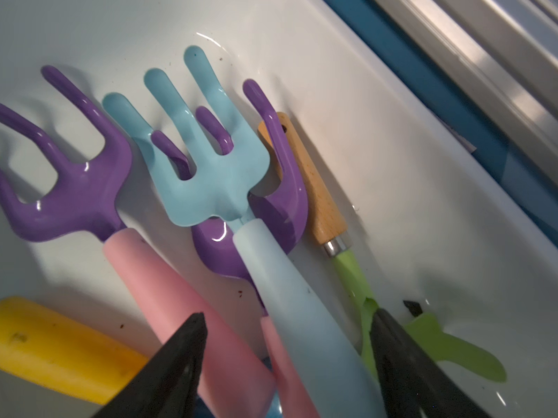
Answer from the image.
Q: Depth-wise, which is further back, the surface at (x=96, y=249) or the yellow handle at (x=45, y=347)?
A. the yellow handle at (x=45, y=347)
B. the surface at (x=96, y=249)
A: B.
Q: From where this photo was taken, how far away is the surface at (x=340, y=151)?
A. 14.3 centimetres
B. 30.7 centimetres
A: A.
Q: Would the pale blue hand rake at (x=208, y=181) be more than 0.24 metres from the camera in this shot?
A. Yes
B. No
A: B.
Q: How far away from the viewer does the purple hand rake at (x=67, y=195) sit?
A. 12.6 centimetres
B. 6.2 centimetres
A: A.
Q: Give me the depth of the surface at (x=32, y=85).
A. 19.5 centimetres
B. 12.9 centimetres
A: B.
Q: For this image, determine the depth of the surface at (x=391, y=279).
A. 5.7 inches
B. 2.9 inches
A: A.
